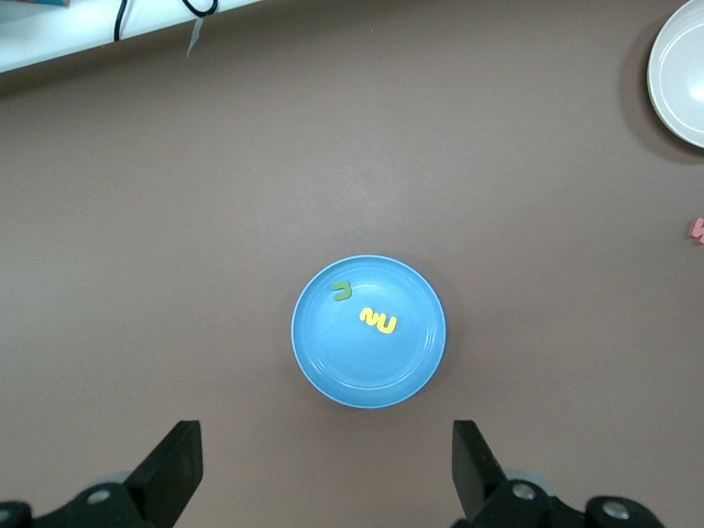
<question>Quick one: depth of the blue plate seen at [367, 325]?
A. 6 cm B. 56 cm C. 12 cm D. 26 cm</question>
<answer>B</answer>
<question>so is the blue plate seen at [367, 325] left of the tool tip or what
A. Yes B. No</question>
<answer>B</answer>
